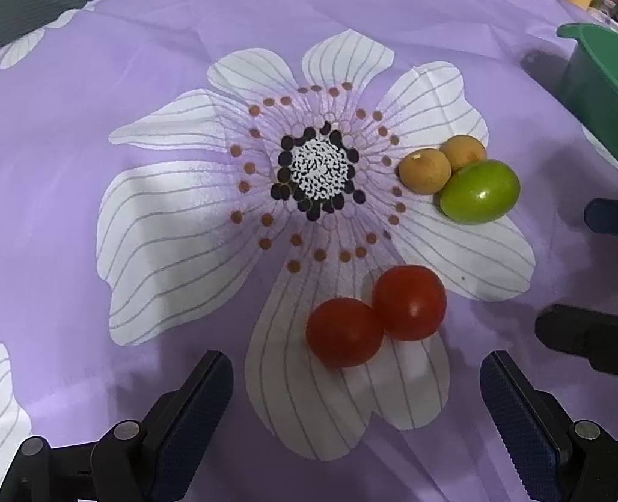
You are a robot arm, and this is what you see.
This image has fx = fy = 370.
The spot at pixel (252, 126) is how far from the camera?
7.0 in.
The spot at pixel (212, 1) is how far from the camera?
11.7 in.
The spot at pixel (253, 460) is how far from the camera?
4.4 in.
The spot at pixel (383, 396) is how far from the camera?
5.5 in.
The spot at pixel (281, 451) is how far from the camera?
4.5 in.
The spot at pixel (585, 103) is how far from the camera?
7.7 in.
